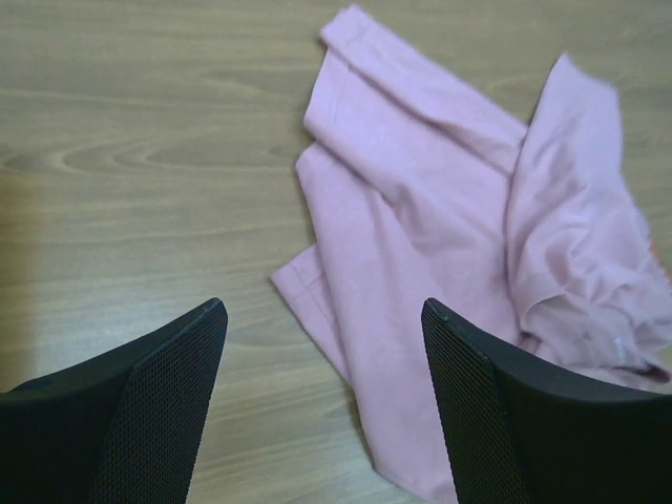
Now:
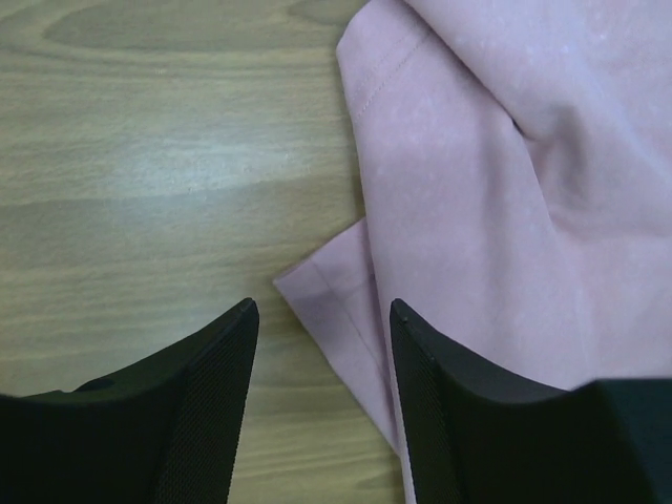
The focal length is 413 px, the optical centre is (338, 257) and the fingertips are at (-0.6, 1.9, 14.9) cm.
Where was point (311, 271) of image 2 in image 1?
[289, 271]
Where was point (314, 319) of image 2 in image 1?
[293, 299]
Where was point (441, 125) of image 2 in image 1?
[348, 196]
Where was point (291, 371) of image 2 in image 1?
[279, 335]
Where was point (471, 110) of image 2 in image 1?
[362, 190]
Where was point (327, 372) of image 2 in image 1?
[302, 333]
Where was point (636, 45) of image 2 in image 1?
[430, 166]
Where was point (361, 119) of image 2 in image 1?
[310, 192]
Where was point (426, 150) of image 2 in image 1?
[343, 208]
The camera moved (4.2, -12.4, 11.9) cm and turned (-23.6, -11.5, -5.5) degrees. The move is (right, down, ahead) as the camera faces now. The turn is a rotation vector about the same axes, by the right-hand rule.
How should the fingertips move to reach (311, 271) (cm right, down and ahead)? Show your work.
In image 1: (289, 271)
Lens distortion: small
Corrected for the turn = (289, 271) rotated by (23.6, 11.5, 5.5) degrees = (380, 92)
Disparity in y = 92 - 271 = -179 px
Pixels from centre = 92 - 257 = -165 px
Depth = (focal length * move down - pixels from centre * move ahead) / disparity = (413 * (-12.4) - (-165) * 11.9) / (-179) = (-5121.2 - (-1963.5)) / (-179) = -3157.7 / (-179) = 17.6 cm
Right of the camera = (x - centre x) * depth / focal length = (311 - 338) * 17.6 / 413 = -1.2 cm
Down from the camera = (y - centre y) * depth / focal length = (271 - 257) * 17.6 / 413 = 0.6 cm
From the fingertips = (right, down, depth) - fingertips = (-1.2, 0.6, 17.6) - (-0.6, 1.9, 14.9) = (-0.6, -1.3, 2.7) cm
If I closed now, would that point be between the fingertips? no
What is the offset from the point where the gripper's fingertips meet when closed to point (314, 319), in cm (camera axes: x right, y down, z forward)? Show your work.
In image 1: (293, 299)
Lens distortion: small
Corrected for the turn = (293, 299) rotated by (23.6, 11.5, 5.5) degrees = (382, 124)
Disparity in y = 124 - 319 = -195 px
Pixels from centre = 124 - 257 = -133 px
Depth = (focal length * move down - pixels from centre * move ahead) / disparity = (413 * (-12.4) - (-133) * 11.9) / (-195) = (-5121.2 - (-1582.7)) / (-195) = -3538.5 / (-195) = 18.1 cm
Right of the camera = (x - centre x) * depth / focal length = (314 - 338) * 18.1 / 413 = -1.1 cm
Down from the camera = (y - centre y) * depth / focal length = (319 - 257) * 18.1 / 413 = 2.7 cm
From the fingertips = (right, down, depth) - fingertips = (-1.1, 2.7, 18.1) - (-0.6, 1.9, 14.9) = (-0.5, 0.8, 3.2) cm
If I closed now, would that point be between the fingertips? no
